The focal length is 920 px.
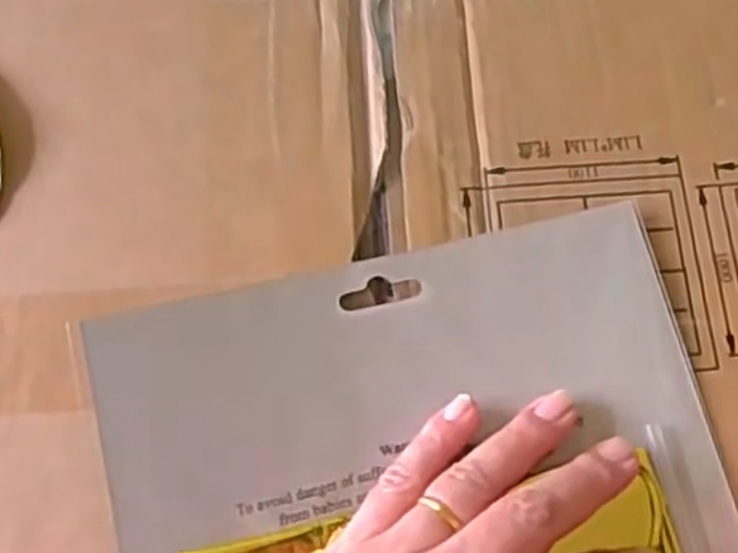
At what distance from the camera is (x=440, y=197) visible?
0.339m

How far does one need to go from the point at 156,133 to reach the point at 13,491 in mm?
134

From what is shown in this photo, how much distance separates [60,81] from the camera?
360 millimetres

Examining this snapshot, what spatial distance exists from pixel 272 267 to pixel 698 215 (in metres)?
0.157

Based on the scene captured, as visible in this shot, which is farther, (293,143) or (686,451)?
(293,143)

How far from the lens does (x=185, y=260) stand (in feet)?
1.077

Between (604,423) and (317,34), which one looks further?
(317,34)

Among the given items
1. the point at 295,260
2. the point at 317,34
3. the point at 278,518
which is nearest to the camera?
the point at 278,518

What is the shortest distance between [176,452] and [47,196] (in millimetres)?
111

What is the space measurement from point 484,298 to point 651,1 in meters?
0.145

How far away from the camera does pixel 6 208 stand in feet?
1.127

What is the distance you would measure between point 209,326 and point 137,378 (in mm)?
28

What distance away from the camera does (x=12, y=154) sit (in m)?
0.348

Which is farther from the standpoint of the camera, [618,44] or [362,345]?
[618,44]

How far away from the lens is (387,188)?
1.122 ft

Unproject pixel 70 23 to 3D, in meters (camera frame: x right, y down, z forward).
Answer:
(-0.120, -0.102, 0.368)

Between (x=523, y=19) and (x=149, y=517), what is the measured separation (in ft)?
0.745

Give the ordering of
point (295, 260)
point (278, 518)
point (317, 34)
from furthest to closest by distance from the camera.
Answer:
1. point (317, 34)
2. point (295, 260)
3. point (278, 518)

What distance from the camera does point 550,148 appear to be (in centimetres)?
34.2

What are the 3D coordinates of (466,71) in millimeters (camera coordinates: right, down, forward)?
(38, -81, 354)

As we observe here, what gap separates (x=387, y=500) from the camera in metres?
0.288

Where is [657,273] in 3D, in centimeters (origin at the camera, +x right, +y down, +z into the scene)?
(10.2, -0.1, 32.1)

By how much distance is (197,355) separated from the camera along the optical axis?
0.310 meters
